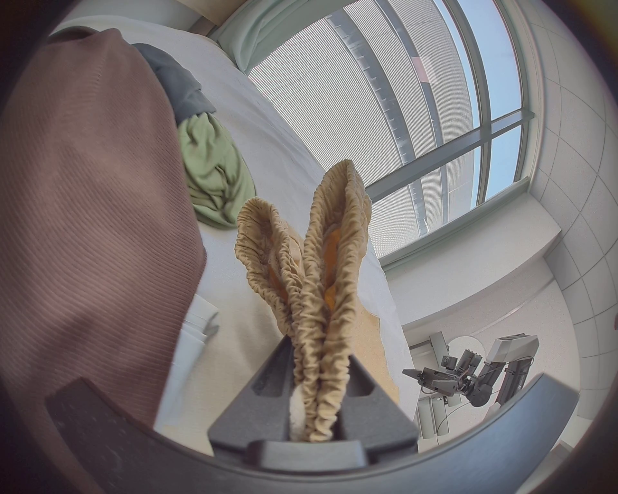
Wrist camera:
Relative to the camera, the spot at (x=443, y=196) sits at a depth of 56in.
From the viewpoint of this photo, the spot at (x=404, y=310) is 70in away.
The spot at (x=412, y=240) appears at a camera distance of 75in.
Out of the spot at (x=246, y=147) and the spot at (x=401, y=151), the one further from the camera is the spot at (x=401, y=151).
The spot at (x=196, y=156) has a depth from the camera of 5in.
The image puts the spot at (x=382, y=103) at a depth of 34in.
distance from the spot at (x=246, y=147) to the spot at (x=196, y=156) is roughly 7in
Going straight from the spot at (x=382, y=103) to the spot at (x=443, y=196) covers 46in.
